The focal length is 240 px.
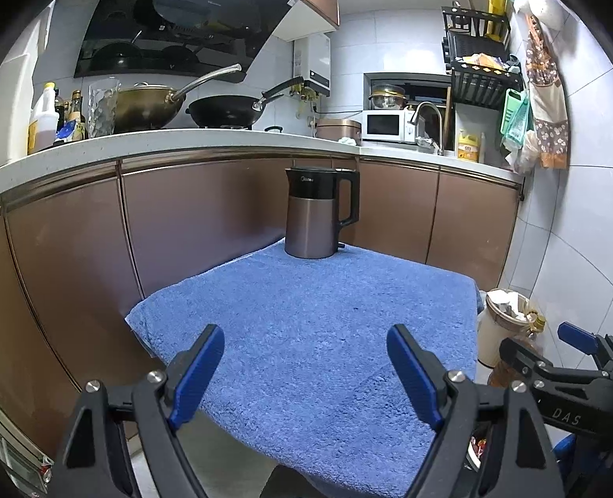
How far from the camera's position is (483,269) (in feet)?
3.359

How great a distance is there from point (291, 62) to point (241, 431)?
6.302ft

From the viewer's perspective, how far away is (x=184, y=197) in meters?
0.480

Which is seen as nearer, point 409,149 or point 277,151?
point 277,151

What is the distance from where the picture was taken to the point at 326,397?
0.252 metres

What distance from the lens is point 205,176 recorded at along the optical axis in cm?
51.3

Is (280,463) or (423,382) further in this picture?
(280,463)

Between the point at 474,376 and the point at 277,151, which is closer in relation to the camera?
the point at 474,376

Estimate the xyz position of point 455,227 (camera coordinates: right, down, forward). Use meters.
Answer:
(0.751, -0.117, 1.059)

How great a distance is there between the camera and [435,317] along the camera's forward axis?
0.399m

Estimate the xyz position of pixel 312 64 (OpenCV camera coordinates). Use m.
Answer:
(0.041, -1.301, 1.349)

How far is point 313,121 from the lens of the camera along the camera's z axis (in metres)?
1.734

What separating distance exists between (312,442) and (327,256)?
1.671ft

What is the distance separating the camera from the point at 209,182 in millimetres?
528

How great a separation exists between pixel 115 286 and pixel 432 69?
6.876 feet

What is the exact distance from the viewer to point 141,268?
42.0cm

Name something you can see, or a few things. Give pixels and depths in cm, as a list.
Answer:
- table (329, 310): 42.9 cm

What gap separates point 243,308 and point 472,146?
163.2 centimetres
